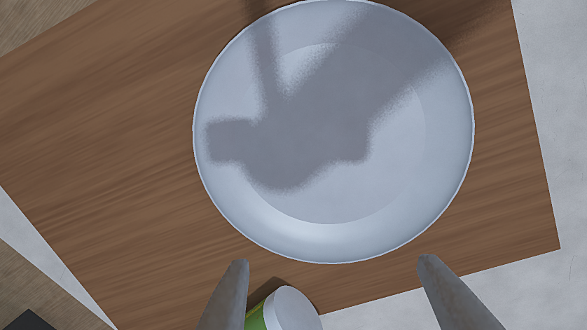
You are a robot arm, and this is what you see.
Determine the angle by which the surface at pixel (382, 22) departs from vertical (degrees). 58
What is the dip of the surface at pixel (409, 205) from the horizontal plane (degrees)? 21
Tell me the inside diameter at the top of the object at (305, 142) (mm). 223
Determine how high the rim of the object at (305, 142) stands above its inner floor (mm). 20
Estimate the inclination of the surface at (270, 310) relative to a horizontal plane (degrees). 71
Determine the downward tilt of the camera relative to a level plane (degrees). 67
